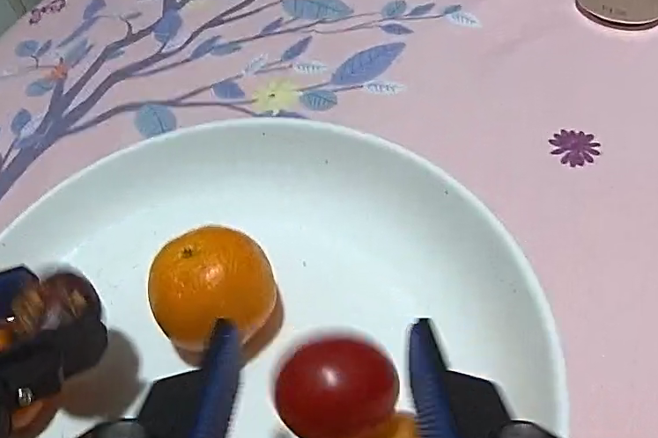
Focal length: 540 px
In the camera view, does sliding the red tomato at (x=334, y=390) toward the orange fruit at (x=212, y=274) mean moving it right or left?
left

From this camera angle, which side of the orange fruit at (x=212, y=274) should you search to find the red tomato at (x=334, y=390): right or left?
right

Suppose a sound pulse were emitted from the camera. Which would it hit later, the orange fruit at (x=212, y=274) or the red tomato at (x=334, y=390)?
the orange fruit

With y measured downward from the top of the image, whose center has the higher y number, the red tomato at (x=334, y=390) or the orange fruit at (x=212, y=274)?
the red tomato

